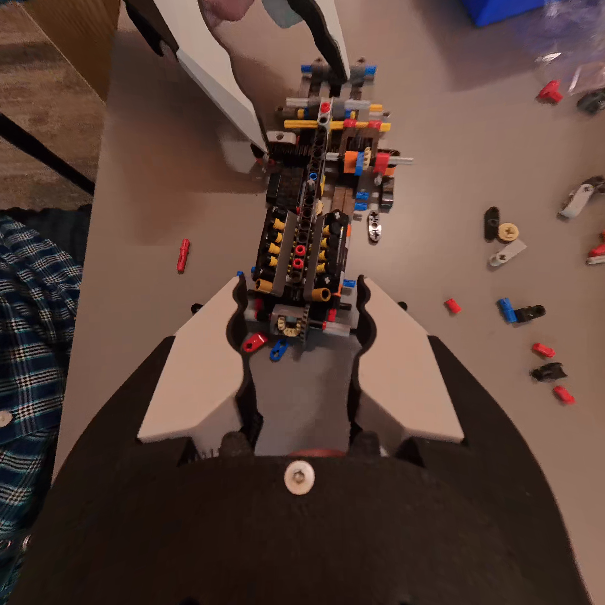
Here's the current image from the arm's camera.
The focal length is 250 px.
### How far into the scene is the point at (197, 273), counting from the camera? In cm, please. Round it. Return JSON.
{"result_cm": 18}

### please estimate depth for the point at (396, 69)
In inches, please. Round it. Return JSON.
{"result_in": 8}

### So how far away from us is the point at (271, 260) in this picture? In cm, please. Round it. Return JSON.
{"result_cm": 15}

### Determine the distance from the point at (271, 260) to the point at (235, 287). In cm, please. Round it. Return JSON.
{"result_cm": 4}

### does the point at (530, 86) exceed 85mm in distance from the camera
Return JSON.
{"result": true}

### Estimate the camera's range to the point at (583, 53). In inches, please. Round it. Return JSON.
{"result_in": 8}

